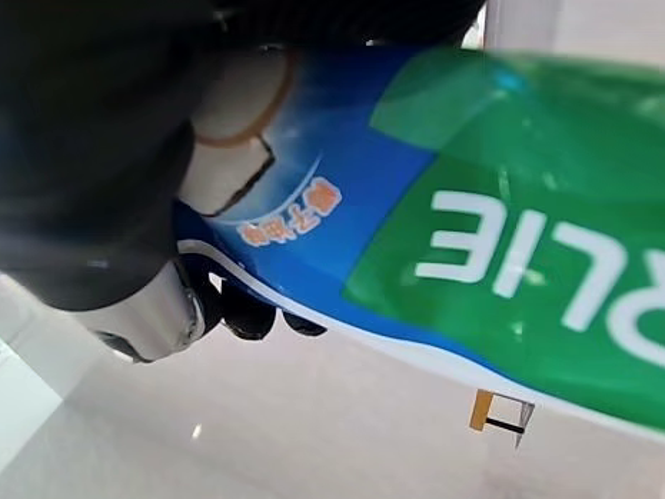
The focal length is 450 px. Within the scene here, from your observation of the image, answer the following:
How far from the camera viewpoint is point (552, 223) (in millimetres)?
88

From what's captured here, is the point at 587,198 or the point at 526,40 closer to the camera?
the point at 587,198

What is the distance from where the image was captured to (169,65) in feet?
0.224

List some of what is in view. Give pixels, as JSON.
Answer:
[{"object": "tube", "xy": [581, 276]}]

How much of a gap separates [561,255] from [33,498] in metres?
1.588

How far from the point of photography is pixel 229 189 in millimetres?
90

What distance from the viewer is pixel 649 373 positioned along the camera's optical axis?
0.093 m

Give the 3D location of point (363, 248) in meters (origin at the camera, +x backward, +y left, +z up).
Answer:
(-0.104, -0.007, 0.000)

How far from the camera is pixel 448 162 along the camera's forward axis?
0.089 metres

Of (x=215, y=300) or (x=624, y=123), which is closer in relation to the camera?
(x=624, y=123)

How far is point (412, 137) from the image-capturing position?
8.9 cm

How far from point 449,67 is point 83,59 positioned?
56 millimetres

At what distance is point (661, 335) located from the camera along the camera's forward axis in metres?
0.087

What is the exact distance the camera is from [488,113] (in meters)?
0.080

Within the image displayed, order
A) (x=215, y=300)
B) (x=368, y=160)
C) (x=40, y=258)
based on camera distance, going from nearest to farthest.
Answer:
(x=40, y=258)
(x=368, y=160)
(x=215, y=300)

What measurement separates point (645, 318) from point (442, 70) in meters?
0.056

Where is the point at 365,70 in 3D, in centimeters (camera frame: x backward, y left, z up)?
(-8.2, -0.5, 3.1)

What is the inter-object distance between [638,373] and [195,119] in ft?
0.323
